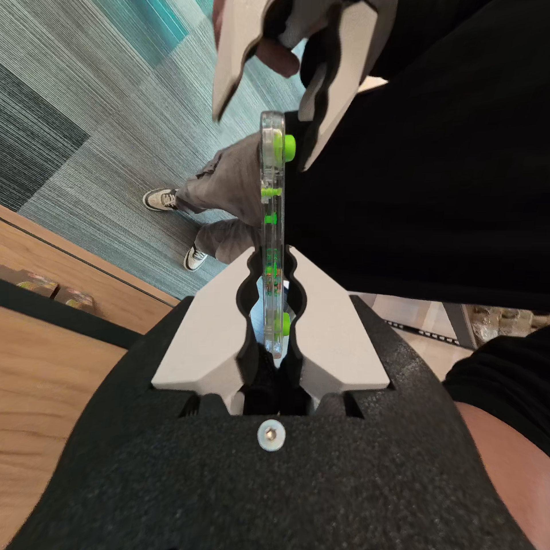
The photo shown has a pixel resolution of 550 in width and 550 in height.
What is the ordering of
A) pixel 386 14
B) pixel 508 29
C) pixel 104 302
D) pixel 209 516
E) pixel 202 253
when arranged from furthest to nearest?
pixel 202 253, pixel 104 302, pixel 508 29, pixel 386 14, pixel 209 516

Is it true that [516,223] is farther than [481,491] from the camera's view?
Yes

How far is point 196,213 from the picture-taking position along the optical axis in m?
1.240

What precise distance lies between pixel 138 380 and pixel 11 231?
0.654m

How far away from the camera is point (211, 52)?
1289 millimetres

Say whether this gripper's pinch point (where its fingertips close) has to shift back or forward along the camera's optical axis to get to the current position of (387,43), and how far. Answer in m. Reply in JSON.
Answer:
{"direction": "forward", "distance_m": 0.150}

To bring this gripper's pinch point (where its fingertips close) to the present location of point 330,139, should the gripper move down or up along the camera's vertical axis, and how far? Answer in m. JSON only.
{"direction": "up", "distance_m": 0.205}

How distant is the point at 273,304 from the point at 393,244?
26.8cm

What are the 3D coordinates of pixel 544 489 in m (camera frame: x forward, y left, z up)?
(0.177, -0.207, -0.165)

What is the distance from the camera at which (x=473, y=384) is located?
0.248 meters

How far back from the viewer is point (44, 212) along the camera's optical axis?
0.965 metres

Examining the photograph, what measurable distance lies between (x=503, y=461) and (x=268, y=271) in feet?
0.831

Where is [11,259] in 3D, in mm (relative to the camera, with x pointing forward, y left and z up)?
(471, 538, 32)

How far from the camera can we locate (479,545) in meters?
0.037

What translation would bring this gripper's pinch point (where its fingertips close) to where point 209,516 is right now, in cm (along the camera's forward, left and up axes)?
(-11.3, 1.1, -5.6)

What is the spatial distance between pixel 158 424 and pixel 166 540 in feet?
0.072

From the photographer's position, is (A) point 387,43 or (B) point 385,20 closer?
(B) point 385,20

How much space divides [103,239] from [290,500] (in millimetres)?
1353

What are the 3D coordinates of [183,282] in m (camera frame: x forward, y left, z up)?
(1.353, 0.536, -0.043)

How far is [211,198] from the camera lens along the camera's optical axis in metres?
0.769

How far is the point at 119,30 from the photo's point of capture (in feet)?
3.403

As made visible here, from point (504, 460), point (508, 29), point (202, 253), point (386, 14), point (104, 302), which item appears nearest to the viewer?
point (386, 14)

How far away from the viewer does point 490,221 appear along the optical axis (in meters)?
0.262

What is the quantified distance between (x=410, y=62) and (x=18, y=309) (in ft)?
1.645

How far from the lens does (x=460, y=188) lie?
266mm

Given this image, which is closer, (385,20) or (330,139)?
(385,20)

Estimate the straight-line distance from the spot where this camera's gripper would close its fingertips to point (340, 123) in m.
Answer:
0.327
